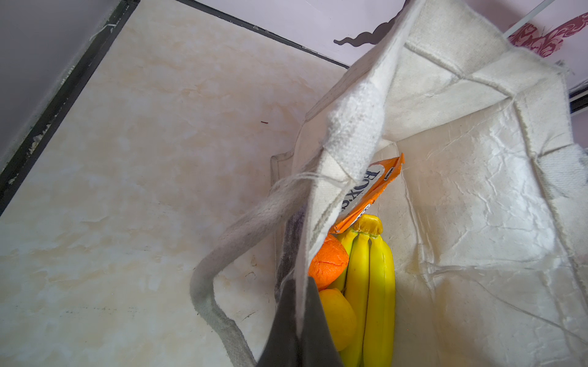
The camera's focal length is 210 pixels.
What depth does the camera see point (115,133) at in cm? 29.7
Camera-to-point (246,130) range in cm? 37.0
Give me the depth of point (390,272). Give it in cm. 29.0
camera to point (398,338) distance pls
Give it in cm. 26.1
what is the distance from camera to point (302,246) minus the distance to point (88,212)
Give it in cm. -17.8
